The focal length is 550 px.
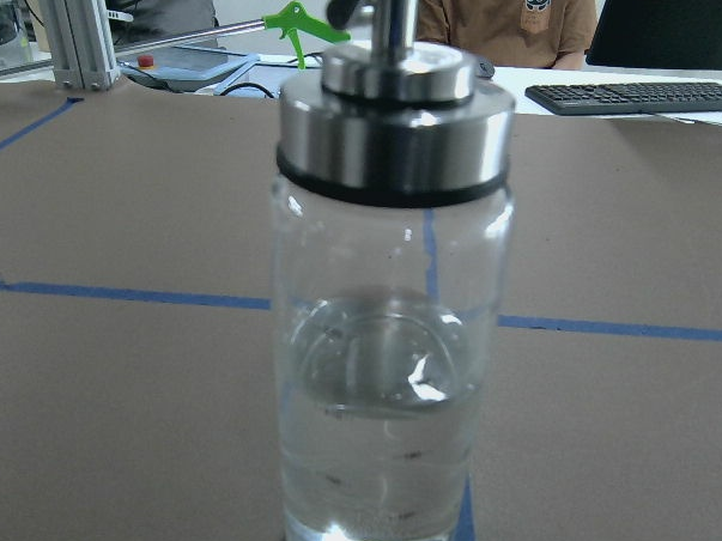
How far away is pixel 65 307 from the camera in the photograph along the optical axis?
1.043 feet

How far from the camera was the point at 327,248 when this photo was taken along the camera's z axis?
12.6 cm

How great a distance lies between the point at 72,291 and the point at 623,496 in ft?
1.012

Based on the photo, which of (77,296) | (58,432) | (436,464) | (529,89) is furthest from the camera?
(529,89)

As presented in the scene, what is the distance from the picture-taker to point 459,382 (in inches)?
5.93

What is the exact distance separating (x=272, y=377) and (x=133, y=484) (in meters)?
0.078

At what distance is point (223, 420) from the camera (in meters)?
0.253

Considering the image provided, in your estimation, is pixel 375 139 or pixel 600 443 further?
pixel 600 443

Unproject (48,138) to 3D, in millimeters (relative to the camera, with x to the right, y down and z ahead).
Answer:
(-300, -127, 533)

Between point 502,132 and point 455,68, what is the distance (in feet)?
0.077

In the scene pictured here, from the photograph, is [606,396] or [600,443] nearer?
[600,443]

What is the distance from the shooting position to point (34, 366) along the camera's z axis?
277 mm

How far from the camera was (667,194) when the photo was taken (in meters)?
0.480

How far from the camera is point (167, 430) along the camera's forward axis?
0.247 m

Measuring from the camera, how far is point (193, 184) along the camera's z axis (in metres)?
0.459

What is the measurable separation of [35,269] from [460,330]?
1.005 ft

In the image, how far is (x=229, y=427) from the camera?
0.820 feet

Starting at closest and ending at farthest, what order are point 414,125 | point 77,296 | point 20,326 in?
point 414,125 < point 20,326 < point 77,296

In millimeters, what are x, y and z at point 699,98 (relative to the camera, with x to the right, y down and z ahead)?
(646, -328, 1044)

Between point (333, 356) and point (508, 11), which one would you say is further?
point (508, 11)

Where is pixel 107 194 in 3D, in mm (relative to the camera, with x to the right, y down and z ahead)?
(-200, -60, 439)

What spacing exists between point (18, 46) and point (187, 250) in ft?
3.185

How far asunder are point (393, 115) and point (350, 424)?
3.10 inches
